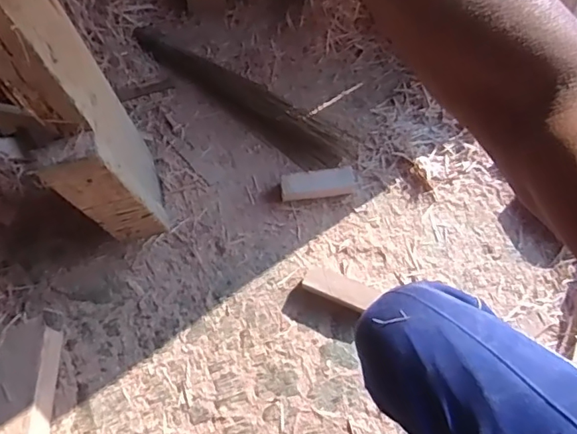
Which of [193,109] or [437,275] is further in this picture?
[193,109]

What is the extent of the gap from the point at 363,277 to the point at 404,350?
31.8cm

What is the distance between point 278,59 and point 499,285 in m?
0.548

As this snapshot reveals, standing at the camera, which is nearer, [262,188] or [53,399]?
[53,399]

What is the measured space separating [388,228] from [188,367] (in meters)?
0.375

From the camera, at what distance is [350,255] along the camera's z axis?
82.9 cm

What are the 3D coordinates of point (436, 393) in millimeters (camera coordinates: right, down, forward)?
(138, 164, 488)

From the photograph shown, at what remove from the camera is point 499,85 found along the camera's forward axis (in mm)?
302

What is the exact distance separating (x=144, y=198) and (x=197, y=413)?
1.021ft

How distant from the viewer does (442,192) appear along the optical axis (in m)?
0.858

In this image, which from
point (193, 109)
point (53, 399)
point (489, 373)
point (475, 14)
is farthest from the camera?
point (193, 109)

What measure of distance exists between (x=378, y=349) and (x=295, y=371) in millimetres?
273

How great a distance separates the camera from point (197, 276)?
81.4cm

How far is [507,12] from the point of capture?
0.288 m

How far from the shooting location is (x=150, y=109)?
92.8 centimetres

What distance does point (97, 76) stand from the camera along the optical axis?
24.68 inches

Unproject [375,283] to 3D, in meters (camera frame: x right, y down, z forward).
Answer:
(0.134, 0.102, 0.812)

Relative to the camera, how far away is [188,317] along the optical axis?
0.793m

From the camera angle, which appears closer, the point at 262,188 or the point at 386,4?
the point at 386,4

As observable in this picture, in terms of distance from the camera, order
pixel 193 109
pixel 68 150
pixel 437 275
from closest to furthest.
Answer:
pixel 68 150 → pixel 437 275 → pixel 193 109

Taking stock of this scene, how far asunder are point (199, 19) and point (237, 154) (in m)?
0.312

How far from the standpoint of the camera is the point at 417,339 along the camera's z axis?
498 mm

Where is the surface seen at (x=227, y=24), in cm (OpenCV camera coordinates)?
(-11.7, -36.7, 101.7)
